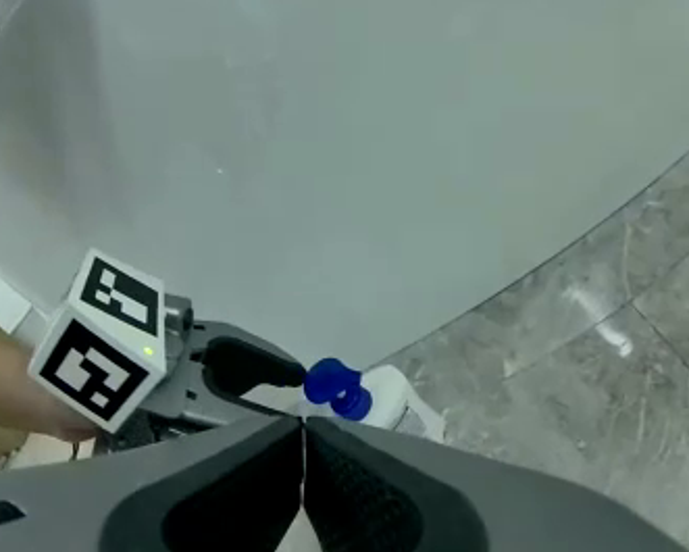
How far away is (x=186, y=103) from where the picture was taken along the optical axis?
28.8cm

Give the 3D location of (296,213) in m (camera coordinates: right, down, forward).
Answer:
(-0.056, -0.074, 0.363)

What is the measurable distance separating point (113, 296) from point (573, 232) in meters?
0.54

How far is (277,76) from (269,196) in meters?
0.13

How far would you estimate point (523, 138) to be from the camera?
325mm

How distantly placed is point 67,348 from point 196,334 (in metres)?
0.12

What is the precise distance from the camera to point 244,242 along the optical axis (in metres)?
0.39

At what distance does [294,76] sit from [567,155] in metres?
0.34

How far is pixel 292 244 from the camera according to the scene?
1.268ft

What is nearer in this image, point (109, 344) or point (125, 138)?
point (109, 344)

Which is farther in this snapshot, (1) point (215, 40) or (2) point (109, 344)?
(1) point (215, 40)

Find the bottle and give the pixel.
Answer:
(379, 396)

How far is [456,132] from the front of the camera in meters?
0.32

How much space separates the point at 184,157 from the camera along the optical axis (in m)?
0.32

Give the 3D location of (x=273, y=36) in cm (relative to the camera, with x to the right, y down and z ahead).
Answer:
(-6.4, -23.8, 25.9)

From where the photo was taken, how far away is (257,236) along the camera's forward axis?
381 mm

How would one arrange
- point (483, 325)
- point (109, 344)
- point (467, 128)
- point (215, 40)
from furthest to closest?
1. point (483, 325)
2. point (467, 128)
3. point (215, 40)
4. point (109, 344)

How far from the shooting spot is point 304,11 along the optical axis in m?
0.25
